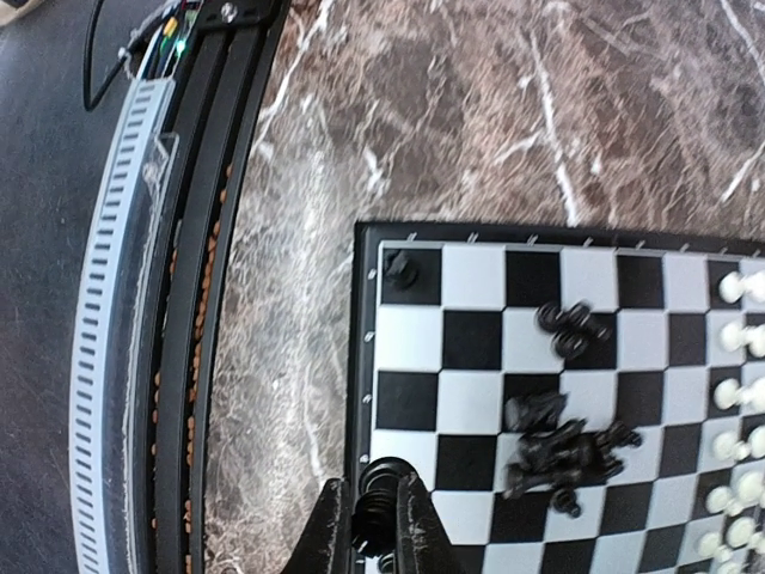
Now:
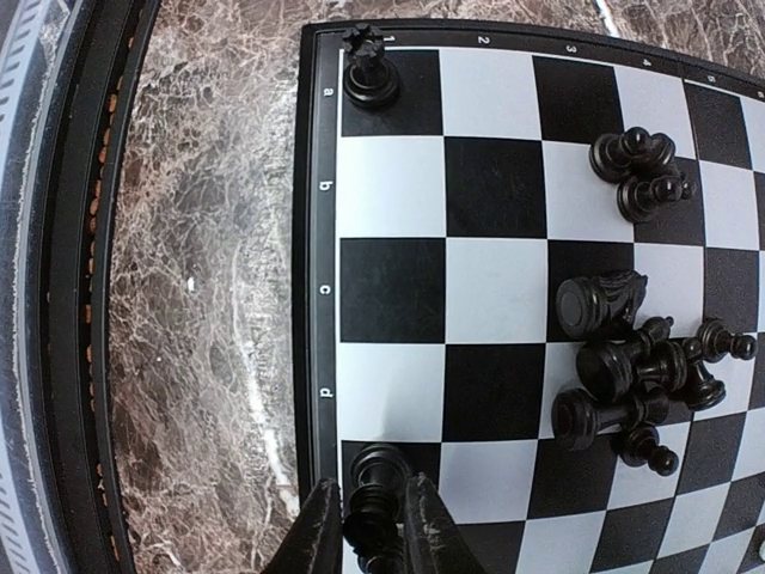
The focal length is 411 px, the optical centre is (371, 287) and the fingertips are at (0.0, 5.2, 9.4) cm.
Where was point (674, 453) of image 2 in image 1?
[579, 506]
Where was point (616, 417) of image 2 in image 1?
[539, 481]
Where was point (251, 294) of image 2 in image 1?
[317, 395]
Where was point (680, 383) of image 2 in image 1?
[585, 462]
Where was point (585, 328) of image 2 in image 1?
[518, 427]
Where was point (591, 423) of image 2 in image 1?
[520, 484]
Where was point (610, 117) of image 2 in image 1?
[553, 289]
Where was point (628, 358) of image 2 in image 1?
[549, 445]
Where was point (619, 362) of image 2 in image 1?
[543, 448]
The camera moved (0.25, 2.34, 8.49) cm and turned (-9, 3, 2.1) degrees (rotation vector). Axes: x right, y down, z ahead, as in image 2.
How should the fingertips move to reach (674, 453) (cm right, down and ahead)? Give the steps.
Same point in image 1: (579, 506)
Lens distortion: too large to triangulate
Depth ≈ 9.4 cm
Right of the camera ≈ 9.2 cm
Down from the camera ≈ 5.0 cm
Offset = (right, down, depth) - fingertips = (9.2, 5.0, 9.4) - (0.0, 5.2, 9.4) = (9.2, -0.2, 0.0) cm
Is that point where the fingertips would close? no
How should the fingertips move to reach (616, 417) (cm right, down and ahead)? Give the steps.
Same point in image 1: (539, 481)
Lens distortion: significant, but it mostly cancels in the depth
With the camera's turn undone = (539, 481) rotated by (9, -3, -2.1) degrees = (511, 399)
Shift in x = 511 - 616 = -105 px
Pixels from centre = 511 - 371 = 140 px
Depth = (focal length * move right - pixels from centre * move ahead) / shift = (411 * 0.25 - 140 * 8.49) / (-105) = (102.75 - 1188.6) / (-105) = -1085.85 / (-105) = 10.3 cm
Right of the camera ≈ 7.2 cm
Down from the camera ≈ 3.9 cm
Offset = (right, down, depth) - fingertips = (7.2, 3.9, 10.3) - (0.0, 5.2, 9.4) = (7.2, -1.3, 0.9) cm
Is that point where the fingertips would close? no
